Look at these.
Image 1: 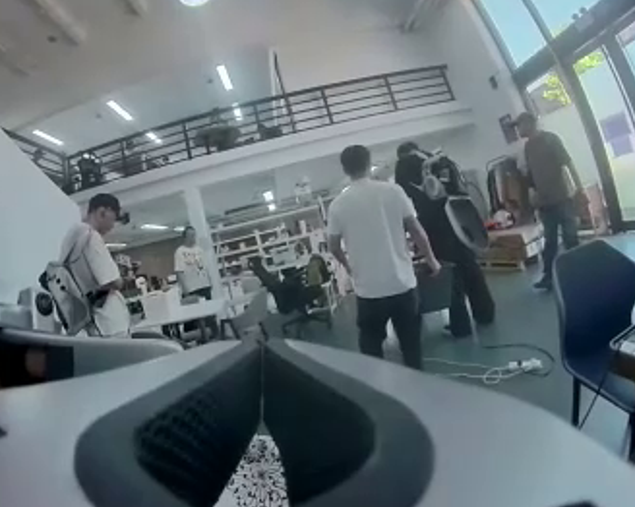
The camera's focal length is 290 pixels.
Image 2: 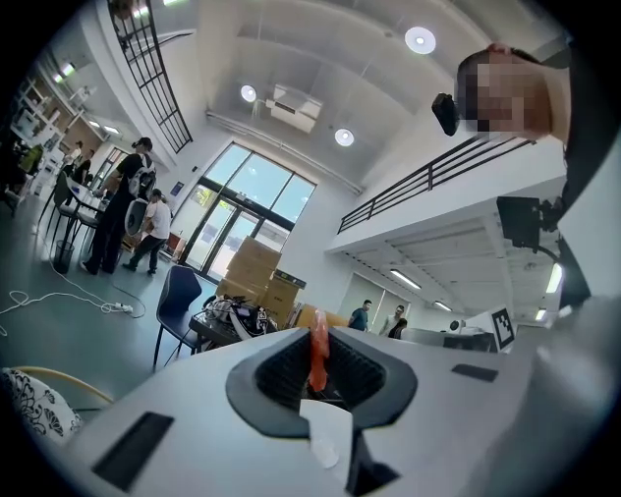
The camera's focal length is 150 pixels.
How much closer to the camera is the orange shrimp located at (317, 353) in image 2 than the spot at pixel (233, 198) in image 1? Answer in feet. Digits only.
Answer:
16.7
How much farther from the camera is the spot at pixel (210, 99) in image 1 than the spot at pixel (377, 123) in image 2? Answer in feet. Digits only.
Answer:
7.6
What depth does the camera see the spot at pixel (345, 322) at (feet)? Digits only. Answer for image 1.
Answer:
11.4
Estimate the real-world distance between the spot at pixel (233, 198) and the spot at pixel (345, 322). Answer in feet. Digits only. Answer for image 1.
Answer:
10.2
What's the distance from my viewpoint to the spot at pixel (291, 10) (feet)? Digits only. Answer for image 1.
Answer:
13.4
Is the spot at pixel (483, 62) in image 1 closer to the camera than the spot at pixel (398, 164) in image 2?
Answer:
No.
